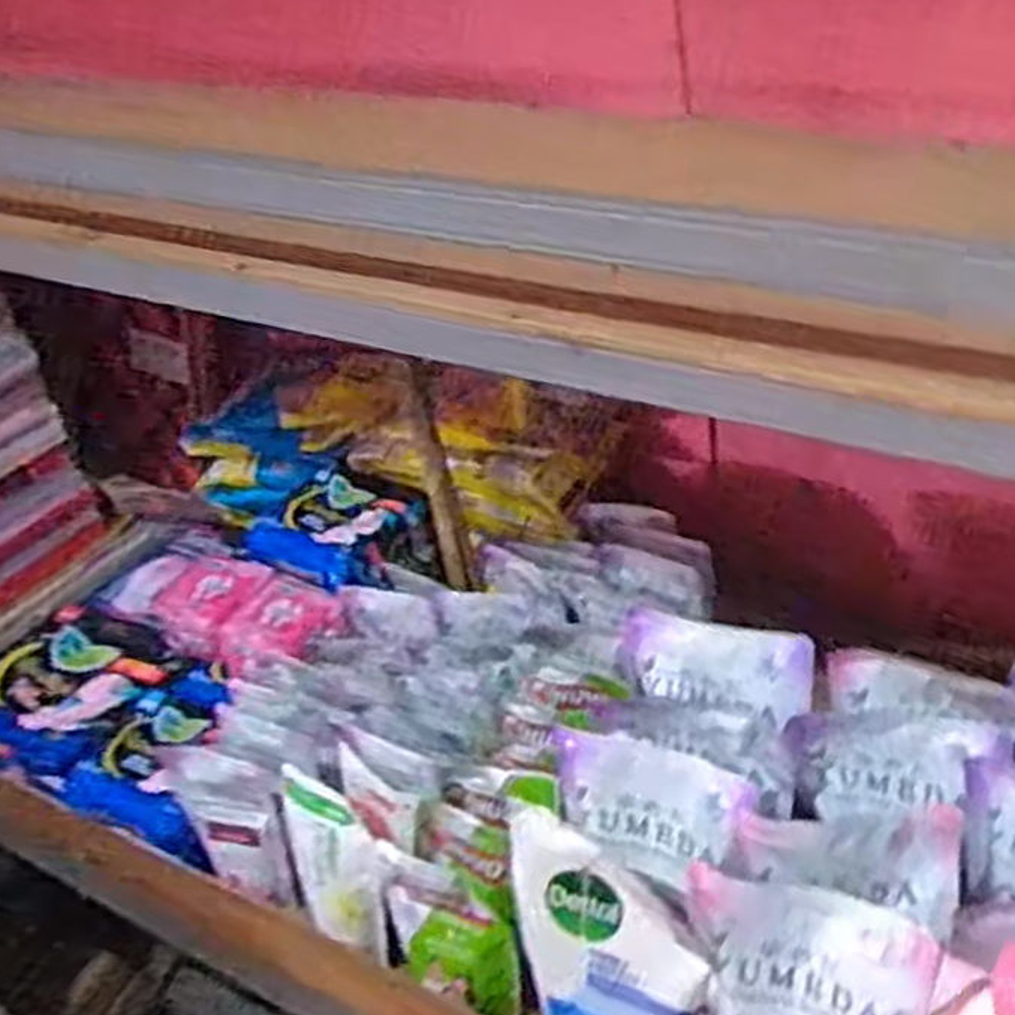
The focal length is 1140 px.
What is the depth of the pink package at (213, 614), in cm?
98.6
